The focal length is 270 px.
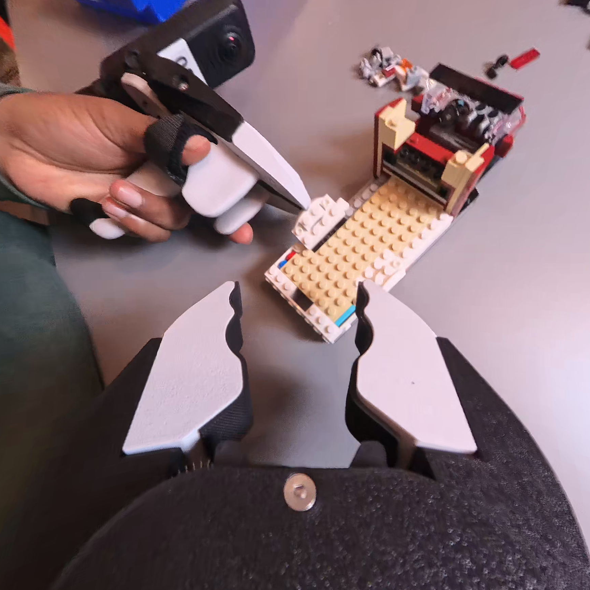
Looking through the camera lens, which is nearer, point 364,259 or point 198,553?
point 198,553

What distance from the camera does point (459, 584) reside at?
38 millimetres

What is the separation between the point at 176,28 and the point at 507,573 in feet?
0.972

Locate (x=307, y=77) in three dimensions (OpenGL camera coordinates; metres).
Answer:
(0.012, 0.196, -0.251)

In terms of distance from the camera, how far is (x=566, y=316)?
15.3 centimetres

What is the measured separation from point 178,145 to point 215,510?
0.166 meters

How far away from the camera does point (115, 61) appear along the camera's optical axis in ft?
0.632

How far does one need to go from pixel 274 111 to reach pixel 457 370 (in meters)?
0.263

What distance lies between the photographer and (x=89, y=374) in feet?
0.709

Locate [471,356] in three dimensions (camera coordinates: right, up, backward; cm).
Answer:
(10.6, -3.6, -16.1)

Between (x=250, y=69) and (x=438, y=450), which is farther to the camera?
(x=250, y=69)

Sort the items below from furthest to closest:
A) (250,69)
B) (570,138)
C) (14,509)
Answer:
(250,69), (570,138), (14,509)

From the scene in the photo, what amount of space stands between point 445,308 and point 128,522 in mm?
179

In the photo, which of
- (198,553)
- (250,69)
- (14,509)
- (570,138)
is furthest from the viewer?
(250,69)

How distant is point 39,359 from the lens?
0.192 metres

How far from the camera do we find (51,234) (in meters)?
0.285

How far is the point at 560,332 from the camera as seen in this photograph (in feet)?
0.499

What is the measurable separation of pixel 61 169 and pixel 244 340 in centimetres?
16.2

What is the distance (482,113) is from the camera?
0.151 m

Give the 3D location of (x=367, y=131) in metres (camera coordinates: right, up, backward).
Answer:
(0.058, 0.131, -0.220)

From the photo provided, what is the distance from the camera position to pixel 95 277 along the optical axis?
0.831 feet

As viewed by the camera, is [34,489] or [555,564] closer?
[555,564]

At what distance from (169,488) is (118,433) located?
2.3 cm
